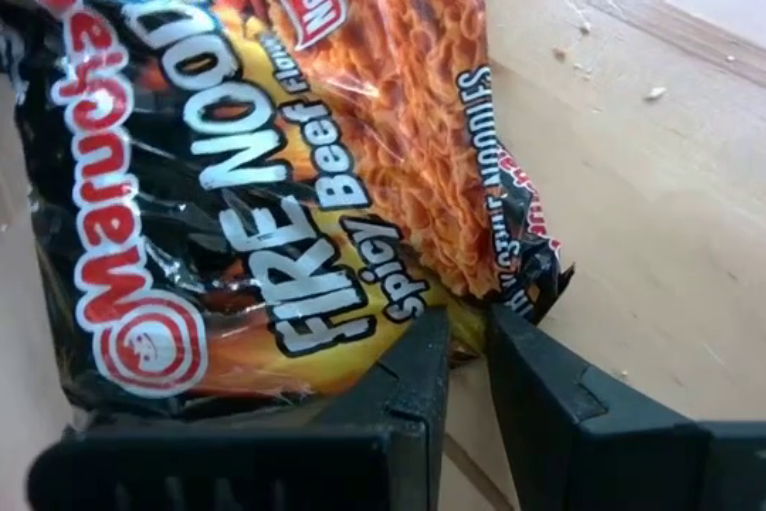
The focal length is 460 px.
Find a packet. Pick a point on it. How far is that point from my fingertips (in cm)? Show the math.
Where the fingertips would meet: at (477, 333), depth ≈ 10.9 cm
Packet: at (285, 198), depth ≈ 9.0 cm
Forward = object depth - fingertip depth = 9.0 - 10.9 = -1.9 cm
Right of the fingertips ≈ -3.9 cm
Down from the fingertips ≈ -3.0 cm
Total distance = sqrt(forward^2 + right^2 + down^2) = sqrt((-1.9)^2 + (-3.9)^2 + (-3.0)^2) = 5.3 cm
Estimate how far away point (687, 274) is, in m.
0.098
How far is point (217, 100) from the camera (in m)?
0.089
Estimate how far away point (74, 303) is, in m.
0.081
